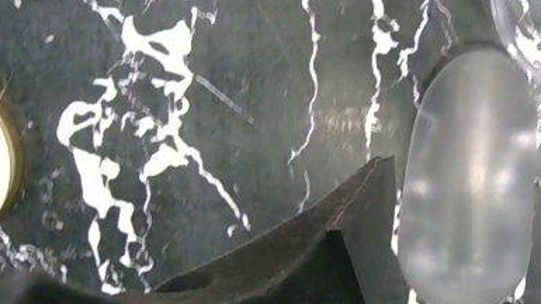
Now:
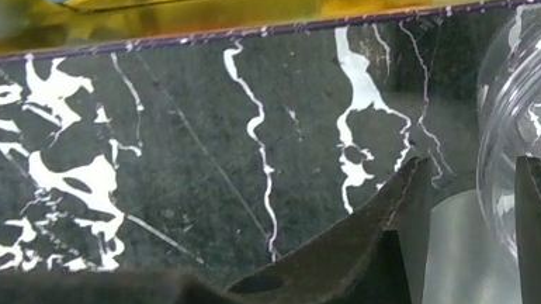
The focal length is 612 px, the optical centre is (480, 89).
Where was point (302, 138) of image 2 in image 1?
[344, 10]
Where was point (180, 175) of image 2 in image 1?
[244, 40]
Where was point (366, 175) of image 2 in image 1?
[392, 43]
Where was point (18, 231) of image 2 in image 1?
[102, 90]
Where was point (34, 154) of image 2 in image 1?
[128, 18]
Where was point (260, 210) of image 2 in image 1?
[305, 73]
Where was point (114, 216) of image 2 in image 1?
[184, 77]
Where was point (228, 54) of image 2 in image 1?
out of view
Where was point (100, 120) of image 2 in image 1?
out of view
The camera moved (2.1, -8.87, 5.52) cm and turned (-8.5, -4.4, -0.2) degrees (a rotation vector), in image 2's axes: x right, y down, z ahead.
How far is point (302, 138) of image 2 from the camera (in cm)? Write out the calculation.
Same point in image 1: (344, 10)
Lens distortion: small
Corrected for the turn = (344, 10) rotated by (8.5, 4.4, 0.2) degrees = (390, -83)
Disparity in y = -83 − 138 = -221 px
Pixels from centre = -83 − 89 = -172 px
Depth = (focal length × move down − pixels from centre × move ahead) / disparity = (612 × (-8.87) − (-172) × 5.52) / (-221) = (-5428.44 − (-949.44)) / (-221) = -4479 / (-221) = 20.3 cm
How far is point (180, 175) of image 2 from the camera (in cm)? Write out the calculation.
Same point in image 1: (244, 40)
Lens distortion: small
Corrected for the turn = (244, 40) rotated by (8.5, 4.4, 0.2) degrees = (292, -51)
Disparity in y = -51 − 175 = -226 px
Pixels from centre = -51 − 89 = -140 px
Depth = (focal length × move down − pixels from centre × move ahead) / disparity = (612 × (-8.87) − (-140) × 5.52) / (-226) = (-5428.44 − (-772.8)) / (-226) = -4655.64 / (-226) = 20.6 cm
